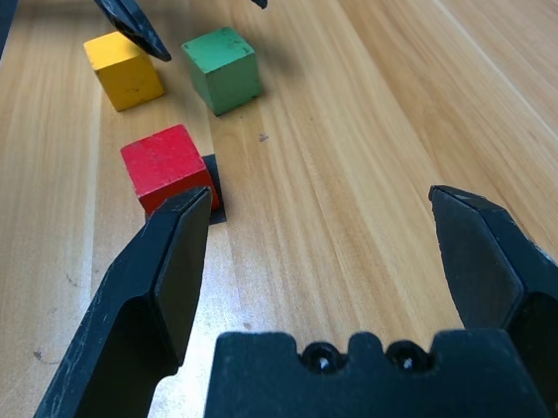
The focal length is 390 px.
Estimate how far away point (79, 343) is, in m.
0.071
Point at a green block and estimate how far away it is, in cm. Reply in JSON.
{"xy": [222, 61], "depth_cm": 26.3}
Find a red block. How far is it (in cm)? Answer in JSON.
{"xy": [165, 164], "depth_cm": 21.4}
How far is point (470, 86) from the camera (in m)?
0.298
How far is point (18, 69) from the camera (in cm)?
33.3
